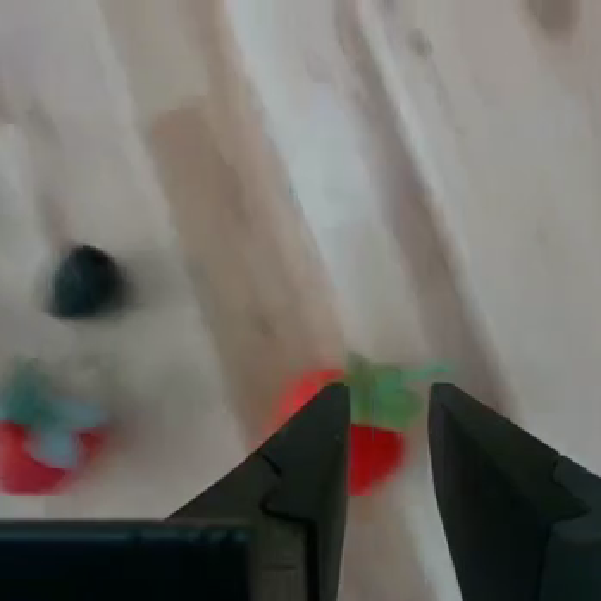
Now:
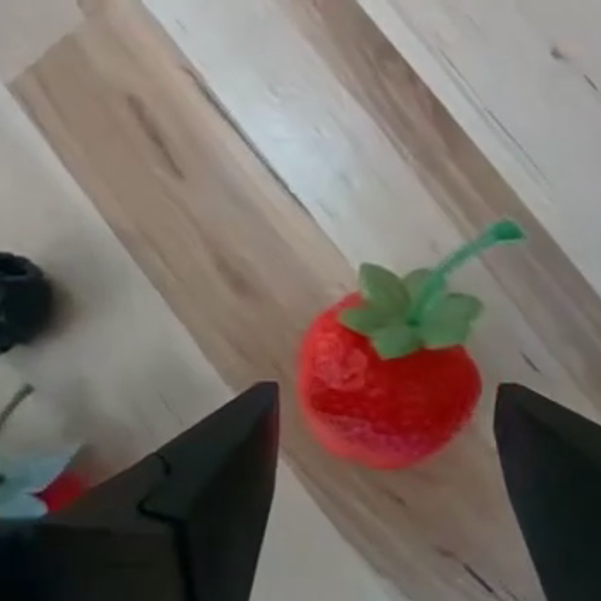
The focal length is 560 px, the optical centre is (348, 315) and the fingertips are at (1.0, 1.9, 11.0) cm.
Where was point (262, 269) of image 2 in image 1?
[281, 321]
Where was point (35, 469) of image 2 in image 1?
[72, 414]
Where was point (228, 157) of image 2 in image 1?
[281, 229]
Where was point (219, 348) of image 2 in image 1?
[232, 366]
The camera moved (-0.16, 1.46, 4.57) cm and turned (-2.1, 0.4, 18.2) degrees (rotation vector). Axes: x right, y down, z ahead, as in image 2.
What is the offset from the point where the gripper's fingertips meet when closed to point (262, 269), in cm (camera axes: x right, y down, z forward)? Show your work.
Match in image 1: (281, 321)
Lens distortion: small
With the camera's turn undone = (281, 321) rotated by (2.1, -0.4, -18.2) degrees = (279, 322)
Shift in y = 322 − 269 = 53 px
Pixels from centre = 322 − 315 = 7 px
Depth = (focal length × move down − pixels from centre × move ahead) ÷ shift = (560 × 1.46 − 7 × 4.57) ÷ 53 = (817.6 − 31.99) ÷ 53 = 785.61 ÷ 53 = 14.8 cm
Right of the camera = (x − centre x) × depth ÷ focal length = (262 − 348) × 14.8 ÷ 560 = -2.3 cm
Down from the camera = (y − centre y) × depth ÷ focal length = (269 − 315) × 14.8 ÷ 560 = -1.2 cm
From the fingertips = (right, down, depth) − fingertips = (-2.3, -1.2, 14.8) − (1.0, 1.9, 11.0) = (-3.3, -3.1, 3.8) cm
Would the fingertips close on that exact spot? no
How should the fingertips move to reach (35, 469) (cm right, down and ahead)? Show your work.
Match in image 1: (72, 414)
Lens distortion: small
With the camera's turn undone = (72, 414) rotated by (2.1, -0.4, -18.2) degrees = (111, 475)
Shift in x = 111 − 35 = 76 px
Pixels from centre = 111 − 348 = -237 px
Depth = (focal length × move right − pixels from centre × move ahead) ÷ shift = (560 × (-0.16) − (-237) × 4.57) ÷ 76 = (-89.6 − (-1083.09)) ÷ 76 = 993.49 ÷ 76 = 13.1 cm
Right of the camera = (x − centre x) × depth ÷ focal length = (35 − 348) × 13.1 ÷ 560 = -7.3 cm
Down from the camera = (y − centre y) × depth ÷ focal length = (469 − 315) × 13.1 ÷ 560 = 3.6 cm
From the fingertips = (right, down, depth) − fingertips = (-7.3, 3.6, 13.1) − (1.0, 1.9, 11.0) = (-8.3, 1.7, 2.1) cm
Would the fingertips close on that exact spot? no
